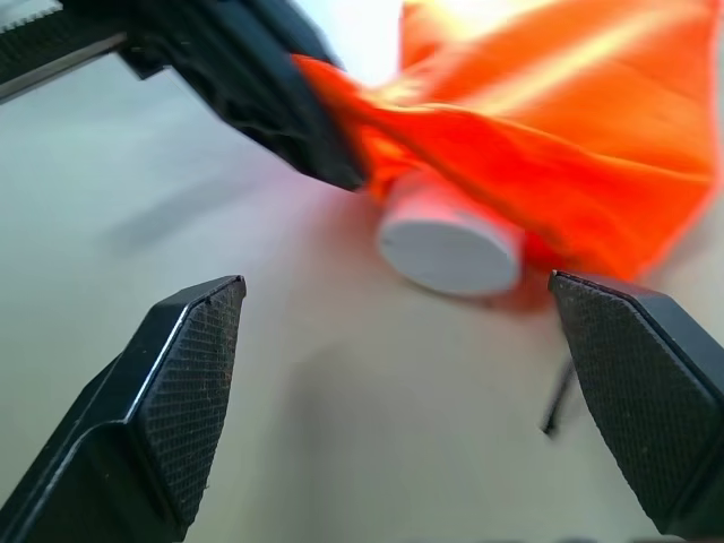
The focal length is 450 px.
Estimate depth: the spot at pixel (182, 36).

108 mm.

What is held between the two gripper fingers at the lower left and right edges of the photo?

Nothing

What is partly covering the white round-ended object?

A piece of bright orange fabric is partly covering it.

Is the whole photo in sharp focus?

No, the gripper fingers in the foreground are fairly sharp, but the things further away are blurry.

